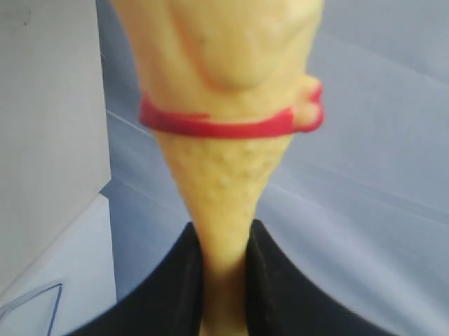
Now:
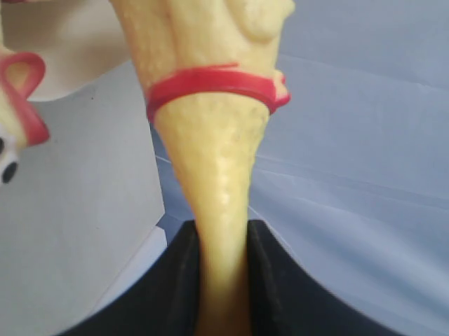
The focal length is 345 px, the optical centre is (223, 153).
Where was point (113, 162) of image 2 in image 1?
[50, 113]
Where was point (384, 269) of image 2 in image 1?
[340, 263]
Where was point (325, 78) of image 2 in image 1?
[324, 50]
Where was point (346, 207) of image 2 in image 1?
[316, 197]
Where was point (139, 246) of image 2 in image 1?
[76, 215]
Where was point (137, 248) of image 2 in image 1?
[74, 217]
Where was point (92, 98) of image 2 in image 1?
[26, 23]
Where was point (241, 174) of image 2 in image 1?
moved
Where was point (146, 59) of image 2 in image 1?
moved
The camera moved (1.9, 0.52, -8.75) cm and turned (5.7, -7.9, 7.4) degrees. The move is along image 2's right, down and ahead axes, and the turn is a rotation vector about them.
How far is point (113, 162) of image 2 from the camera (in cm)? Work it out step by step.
Match in image 1: (50, 113)
Lens distortion: small
Corrected for the turn = (50, 113) rotated by (-5.7, 7.9, -7.4) degrees = (105, 167)
Disparity in x = 105 - 113 = -8 px, too small to triangulate
Depth by eye ≈ 52.6 cm
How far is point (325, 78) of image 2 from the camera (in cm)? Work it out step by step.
Match in image 1: (324, 50)
Lens distortion: small
Corrected for the turn = (324, 50) rotated by (-5.7, 7.9, -7.4) degrees = (362, 67)
Disparity in x = 362 - 325 = 37 px
Pixels from centre = 362 - 223 = 139 px
Depth = (focal length × move right - pixels from centre × move ahead) / disparity = (345 × 1.9 - 139 × (-8.75)) / 37 = (655.5 - (-1216.25)) / 37 = 1871.75 / 37 = 50.6 cm
